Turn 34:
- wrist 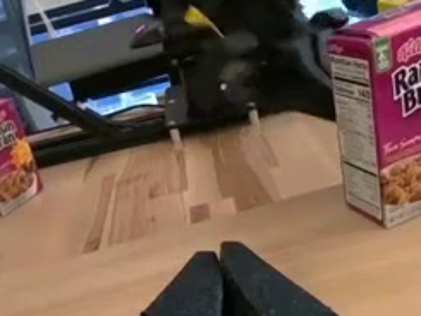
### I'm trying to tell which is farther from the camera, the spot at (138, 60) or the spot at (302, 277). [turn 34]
spot at (138, 60)

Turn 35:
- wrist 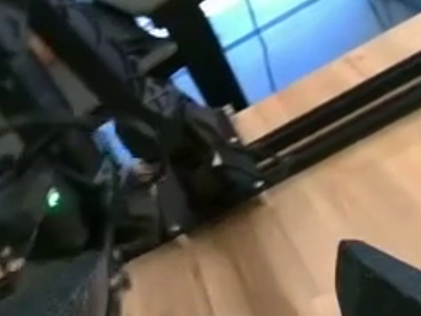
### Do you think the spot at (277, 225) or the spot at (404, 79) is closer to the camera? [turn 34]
spot at (404, 79)

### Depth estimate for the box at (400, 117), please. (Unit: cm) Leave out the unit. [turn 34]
34.3

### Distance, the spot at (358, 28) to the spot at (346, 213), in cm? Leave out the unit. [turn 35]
214.7

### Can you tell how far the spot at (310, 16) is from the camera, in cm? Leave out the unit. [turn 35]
284.9

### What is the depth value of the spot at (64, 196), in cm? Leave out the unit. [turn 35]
41.0

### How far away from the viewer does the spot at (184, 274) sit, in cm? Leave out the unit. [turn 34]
8.7

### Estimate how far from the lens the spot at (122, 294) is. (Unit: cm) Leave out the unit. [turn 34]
35.5

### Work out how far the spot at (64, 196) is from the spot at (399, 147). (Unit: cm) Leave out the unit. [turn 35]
37.7

